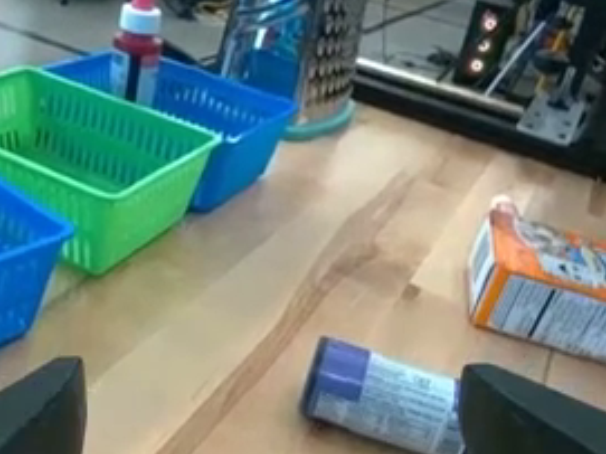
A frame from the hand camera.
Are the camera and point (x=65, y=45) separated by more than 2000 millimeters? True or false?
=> True.
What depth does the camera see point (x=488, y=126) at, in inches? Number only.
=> 30.8
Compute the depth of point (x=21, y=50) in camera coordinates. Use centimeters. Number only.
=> 265.4
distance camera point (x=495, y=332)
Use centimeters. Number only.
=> 47.9
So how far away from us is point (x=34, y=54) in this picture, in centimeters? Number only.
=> 262.5
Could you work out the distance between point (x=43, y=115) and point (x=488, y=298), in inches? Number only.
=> 13.6
